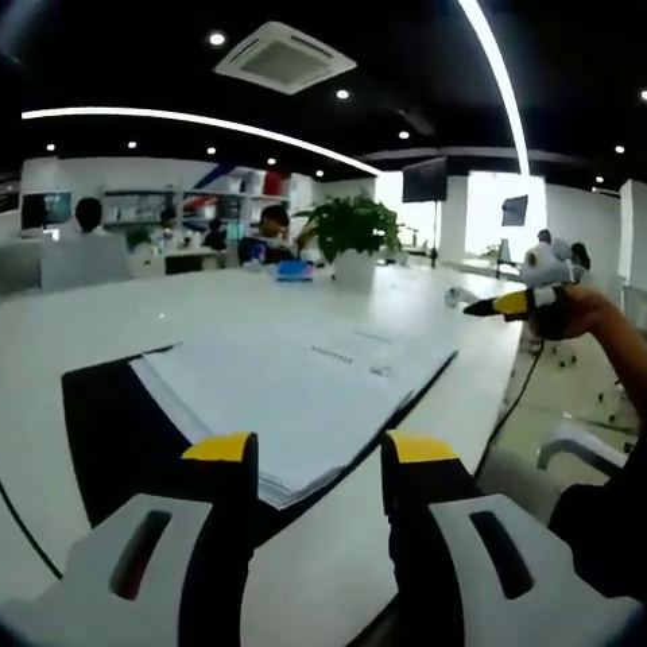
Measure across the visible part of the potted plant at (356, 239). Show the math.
Real span ≈ 25.6 cm
Edge pixels: (323, 257), (395, 220)
Span in the image = √((395 - 323)² + (257 - 220)²) = 81 px
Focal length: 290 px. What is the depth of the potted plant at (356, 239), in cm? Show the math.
Distance = focal length · real span / span in the image = 290 · 25.6 / 81 = 91.7 cm
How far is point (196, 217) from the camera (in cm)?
467.5
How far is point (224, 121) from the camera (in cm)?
317.5
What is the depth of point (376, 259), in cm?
91.5
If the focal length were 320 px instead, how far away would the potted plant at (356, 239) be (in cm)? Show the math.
Distance = focal length · real span / span in the image = 320 · 25.6 / 81 = 101.1 cm
